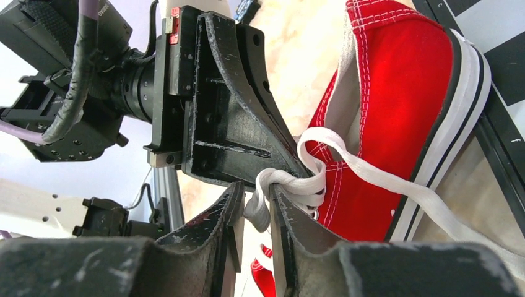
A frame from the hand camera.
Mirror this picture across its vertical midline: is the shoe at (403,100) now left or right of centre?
left

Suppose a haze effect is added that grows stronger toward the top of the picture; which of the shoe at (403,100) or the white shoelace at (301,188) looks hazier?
the shoe

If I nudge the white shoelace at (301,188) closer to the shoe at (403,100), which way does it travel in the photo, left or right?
right

